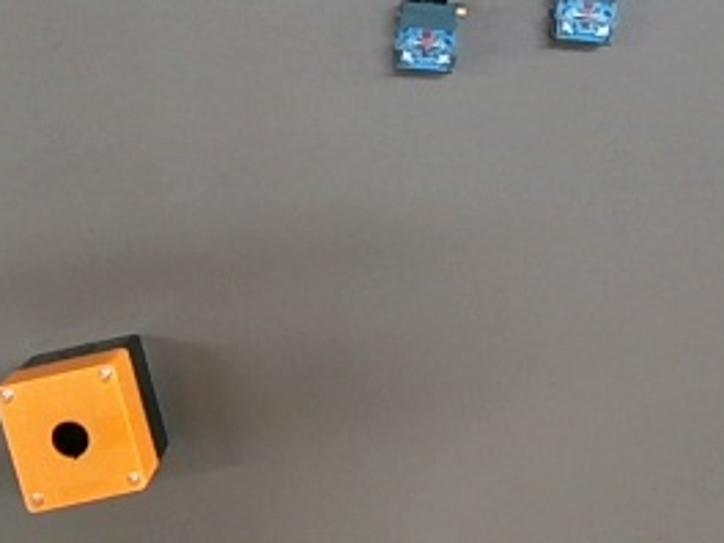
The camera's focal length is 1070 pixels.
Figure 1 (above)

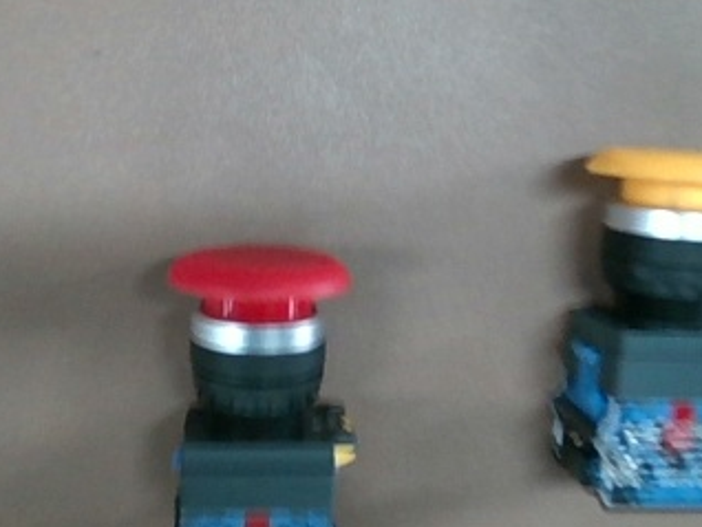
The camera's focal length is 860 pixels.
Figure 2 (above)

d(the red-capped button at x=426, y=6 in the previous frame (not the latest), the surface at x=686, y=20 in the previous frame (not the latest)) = 6.2 inches
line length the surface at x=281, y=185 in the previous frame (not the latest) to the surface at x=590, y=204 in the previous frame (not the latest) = 7.5 inches
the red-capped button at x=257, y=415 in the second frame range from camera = 7.0 inches
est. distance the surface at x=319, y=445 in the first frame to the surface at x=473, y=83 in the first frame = 9.7 inches
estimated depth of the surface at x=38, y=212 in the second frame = 7.4 inches
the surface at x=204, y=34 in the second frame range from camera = 7.4 inches
